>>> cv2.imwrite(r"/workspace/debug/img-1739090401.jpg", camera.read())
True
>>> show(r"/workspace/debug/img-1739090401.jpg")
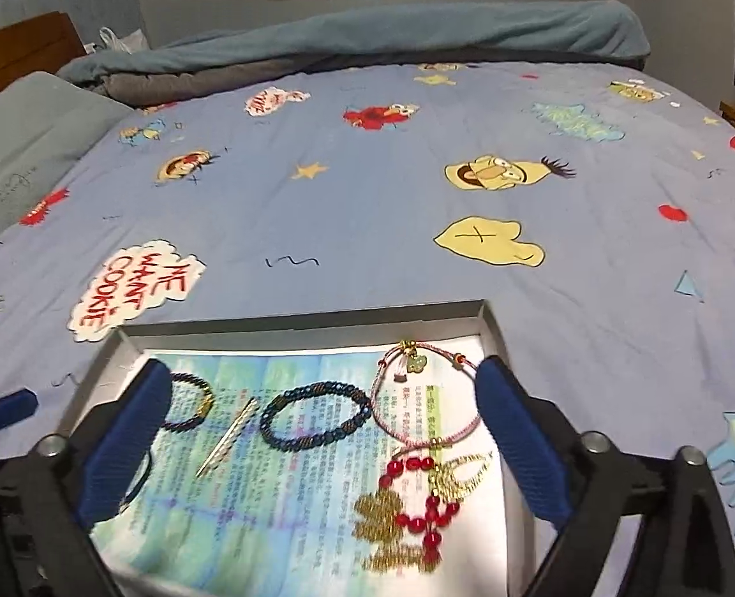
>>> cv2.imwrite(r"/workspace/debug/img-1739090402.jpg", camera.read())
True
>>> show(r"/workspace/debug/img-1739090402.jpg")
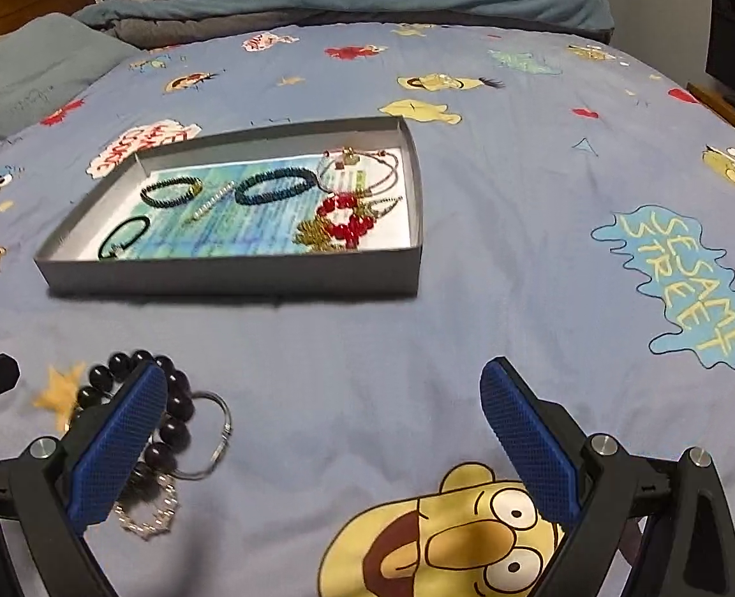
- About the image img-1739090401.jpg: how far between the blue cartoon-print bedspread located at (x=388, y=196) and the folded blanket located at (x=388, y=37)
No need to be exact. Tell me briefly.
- Estimated: 0.71 meters.
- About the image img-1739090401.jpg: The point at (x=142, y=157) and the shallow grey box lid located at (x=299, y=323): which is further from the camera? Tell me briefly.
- the point at (x=142, y=157)
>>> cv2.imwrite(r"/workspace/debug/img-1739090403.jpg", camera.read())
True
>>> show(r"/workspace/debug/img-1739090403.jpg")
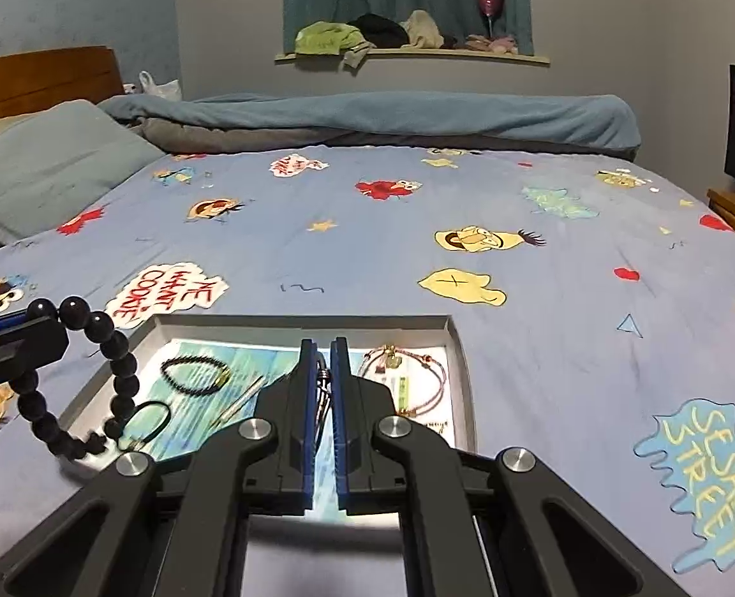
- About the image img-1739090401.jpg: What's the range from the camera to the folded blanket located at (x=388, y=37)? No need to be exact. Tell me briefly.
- Depth: 0.86 meters.
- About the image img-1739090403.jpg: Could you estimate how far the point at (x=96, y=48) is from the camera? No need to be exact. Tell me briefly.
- Somewhere near 1.18 meters.
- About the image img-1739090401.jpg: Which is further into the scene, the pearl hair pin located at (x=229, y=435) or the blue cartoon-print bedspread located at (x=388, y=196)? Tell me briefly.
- The blue cartoon-print bedspread.
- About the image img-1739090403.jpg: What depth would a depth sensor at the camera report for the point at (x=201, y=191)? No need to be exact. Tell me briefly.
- Around 0.79 meters.
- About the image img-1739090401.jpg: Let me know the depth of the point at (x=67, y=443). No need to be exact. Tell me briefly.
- Maybe 0.06 meters.
